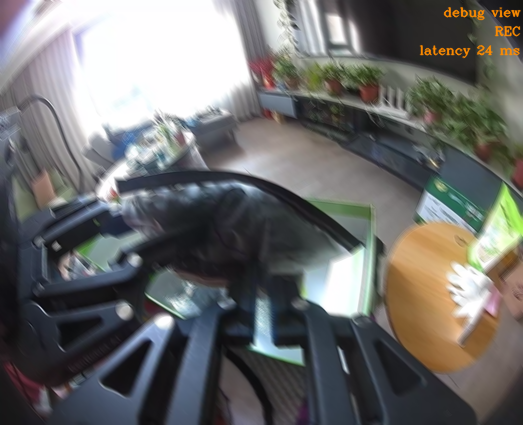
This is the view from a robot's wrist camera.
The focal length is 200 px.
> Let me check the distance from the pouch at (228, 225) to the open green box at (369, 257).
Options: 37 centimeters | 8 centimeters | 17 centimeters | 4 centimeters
17 centimeters
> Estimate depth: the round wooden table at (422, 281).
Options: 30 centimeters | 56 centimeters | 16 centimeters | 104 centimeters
30 centimeters
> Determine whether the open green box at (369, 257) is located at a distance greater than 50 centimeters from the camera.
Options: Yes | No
No
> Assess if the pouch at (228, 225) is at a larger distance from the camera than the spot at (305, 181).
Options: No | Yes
No
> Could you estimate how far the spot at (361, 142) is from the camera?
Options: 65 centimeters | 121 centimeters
121 centimeters
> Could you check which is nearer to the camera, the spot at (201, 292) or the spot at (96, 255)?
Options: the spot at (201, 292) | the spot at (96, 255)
the spot at (201, 292)
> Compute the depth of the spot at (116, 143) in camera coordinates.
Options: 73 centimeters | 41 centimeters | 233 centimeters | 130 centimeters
130 centimeters
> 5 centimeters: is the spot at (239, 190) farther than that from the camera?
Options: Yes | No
Yes
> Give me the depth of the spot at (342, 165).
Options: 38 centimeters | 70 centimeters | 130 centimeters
130 centimeters
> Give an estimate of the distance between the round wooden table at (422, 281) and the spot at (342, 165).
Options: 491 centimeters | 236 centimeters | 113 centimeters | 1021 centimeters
113 centimeters
